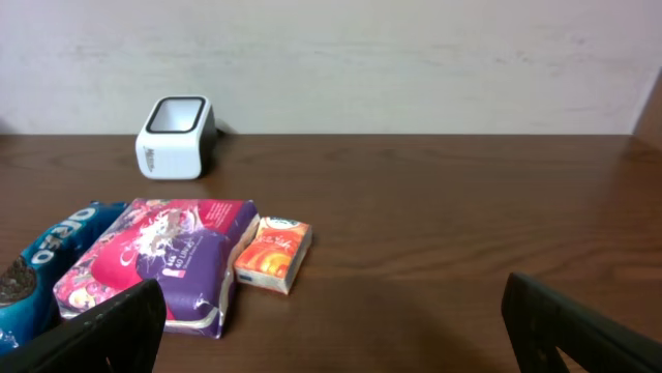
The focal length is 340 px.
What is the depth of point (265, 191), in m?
0.441
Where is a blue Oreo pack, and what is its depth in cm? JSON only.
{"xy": [28, 306], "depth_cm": 25.0}
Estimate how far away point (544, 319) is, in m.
0.078
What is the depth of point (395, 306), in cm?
28.6
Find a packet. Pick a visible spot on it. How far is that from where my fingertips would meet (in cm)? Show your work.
Where the fingertips would meet: pixel (327, 308), depth ≈ 9.5 cm
Packet: pixel (267, 263), depth ≈ 28.9 cm
Ahead = object depth - fingertip depth = 28.9 - 9.5 = 19.4 cm
Right of the fingertips ≈ -5.2 cm
Down from the fingertips ≈ 3.3 cm
Straight-line distance = √(ahead² + right² + down²) = √(19.4² + (-5.2)² + 3.3²) = 20.4 cm
